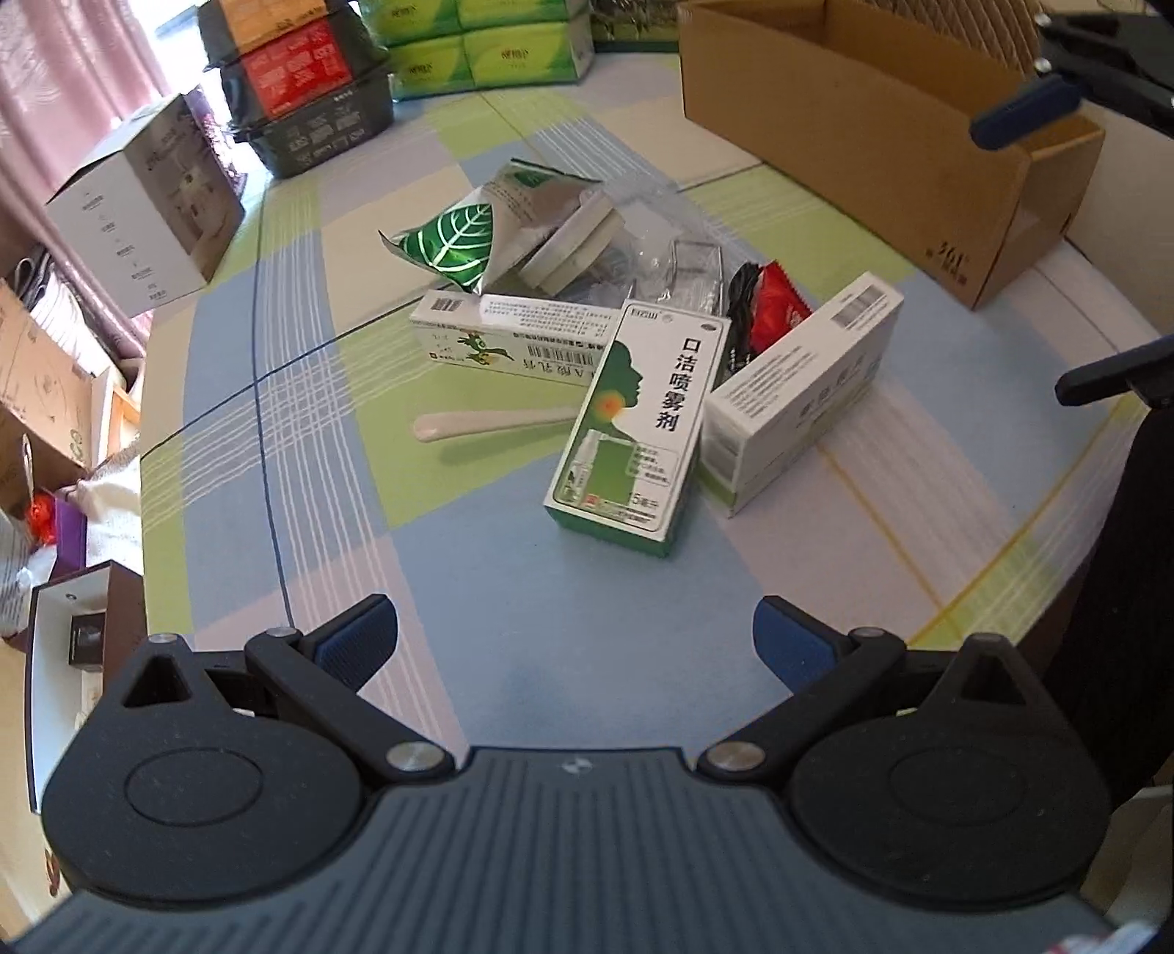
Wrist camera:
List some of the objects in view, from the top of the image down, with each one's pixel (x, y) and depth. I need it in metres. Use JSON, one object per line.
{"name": "green snack bag", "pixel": [393, 23], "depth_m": 0.472}
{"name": "green tissue pack", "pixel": [549, 52], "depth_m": 0.489}
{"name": "black plastic food container", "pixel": [318, 58], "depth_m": 0.412}
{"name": "green tissue pack", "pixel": [439, 66], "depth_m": 0.525}
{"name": "brown cardboard box", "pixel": [871, 109], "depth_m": 0.267}
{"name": "black plastic food container", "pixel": [329, 126], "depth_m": 0.484}
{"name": "green snack bag", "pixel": [472, 244], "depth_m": 0.309}
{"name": "clear plastic packaging", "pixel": [667, 251], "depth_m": 0.333}
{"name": "red black packet", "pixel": [778, 307], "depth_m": 0.274}
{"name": "white cardboard box", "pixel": [566, 342], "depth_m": 0.279}
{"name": "white cardboard box", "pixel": [756, 423], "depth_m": 0.194}
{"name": "white spoon", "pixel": [426, 428], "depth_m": 0.270}
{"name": "green tissue pack", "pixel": [622, 472], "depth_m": 0.234}

